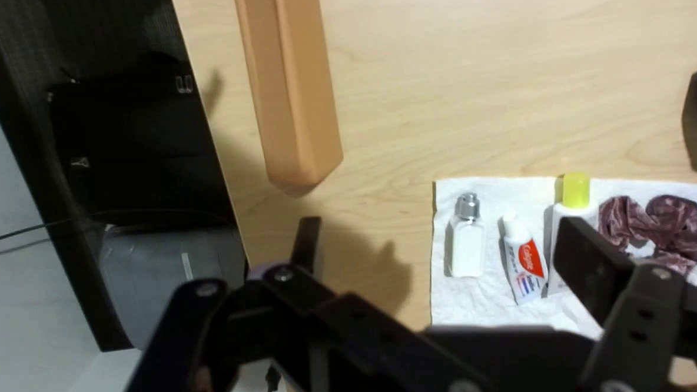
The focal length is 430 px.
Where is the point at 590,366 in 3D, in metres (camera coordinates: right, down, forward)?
(0.043, 0.030, 0.075)

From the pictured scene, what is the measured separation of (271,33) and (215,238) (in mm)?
800

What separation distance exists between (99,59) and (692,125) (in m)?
1.161

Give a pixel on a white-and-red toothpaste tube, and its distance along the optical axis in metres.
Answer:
(525, 262), 0.404 metres

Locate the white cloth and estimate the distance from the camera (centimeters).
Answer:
(477,305), 43.9 centimeters

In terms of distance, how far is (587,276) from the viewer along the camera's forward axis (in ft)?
0.451

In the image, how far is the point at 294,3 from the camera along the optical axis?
305 millimetres

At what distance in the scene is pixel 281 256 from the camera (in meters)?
0.428

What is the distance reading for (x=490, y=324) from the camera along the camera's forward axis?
0.444 metres

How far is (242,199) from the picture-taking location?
0.408 m

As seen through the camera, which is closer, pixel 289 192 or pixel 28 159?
pixel 289 192

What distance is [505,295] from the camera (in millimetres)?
433

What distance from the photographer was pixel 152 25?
1.025 m

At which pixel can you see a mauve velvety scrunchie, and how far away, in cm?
(682, 215), 37.8 cm

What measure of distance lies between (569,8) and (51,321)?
52.15 inches

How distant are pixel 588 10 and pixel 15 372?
129.3 cm

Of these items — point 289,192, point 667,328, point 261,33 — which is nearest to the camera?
point 667,328

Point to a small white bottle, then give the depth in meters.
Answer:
[468, 247], 0.416 meters

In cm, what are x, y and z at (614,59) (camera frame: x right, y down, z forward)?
(22.3, -11.5, 35.6)

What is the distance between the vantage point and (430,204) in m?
0.405
